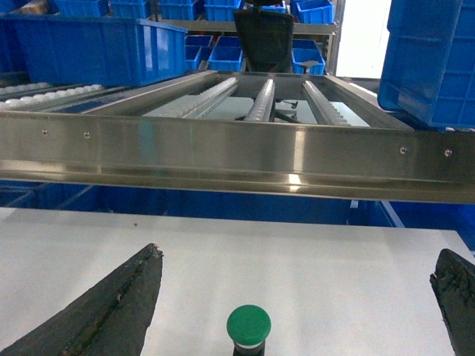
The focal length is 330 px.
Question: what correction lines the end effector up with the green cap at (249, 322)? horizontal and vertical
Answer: Left 2.6 centimetres, down 16.8 centimetres

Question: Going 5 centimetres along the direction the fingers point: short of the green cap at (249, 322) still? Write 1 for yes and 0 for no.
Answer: 1

